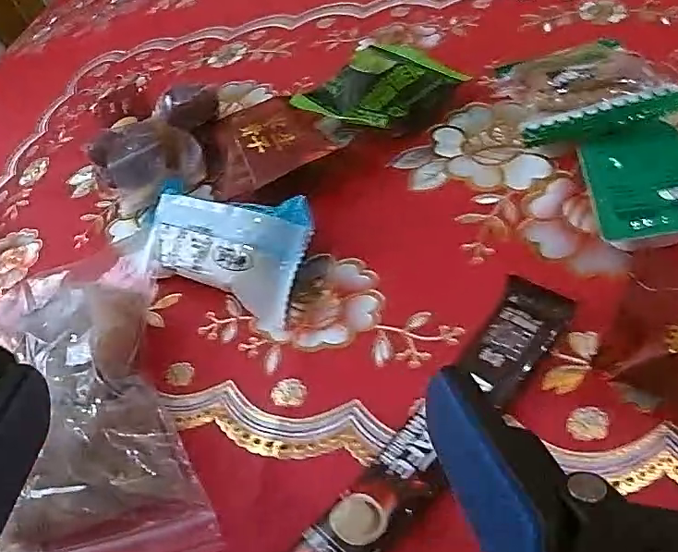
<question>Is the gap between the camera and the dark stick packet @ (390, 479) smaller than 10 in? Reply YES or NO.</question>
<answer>YES</answer>
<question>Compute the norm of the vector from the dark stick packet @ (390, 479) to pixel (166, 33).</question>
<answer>My estimate is 38.0 cm.</answer>
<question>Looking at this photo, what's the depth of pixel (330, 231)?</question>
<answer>It's 23.3 cm away.</answer>
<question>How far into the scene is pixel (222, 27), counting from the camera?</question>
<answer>Pixel (222, 27) sits about 37.7 cm away.</answer>
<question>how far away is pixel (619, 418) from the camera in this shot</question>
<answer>Depth: 15.4 cm.</answer>
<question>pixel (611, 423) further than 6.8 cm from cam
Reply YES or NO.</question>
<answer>YES</answer>
